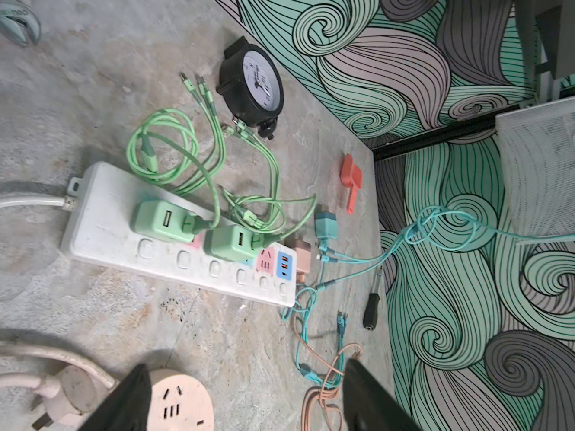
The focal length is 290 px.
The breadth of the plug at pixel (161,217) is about 3 cm.
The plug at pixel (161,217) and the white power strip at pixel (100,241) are 5 cm apart.
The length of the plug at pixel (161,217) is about 4 cm.
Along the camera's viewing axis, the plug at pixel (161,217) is 23 cm out.
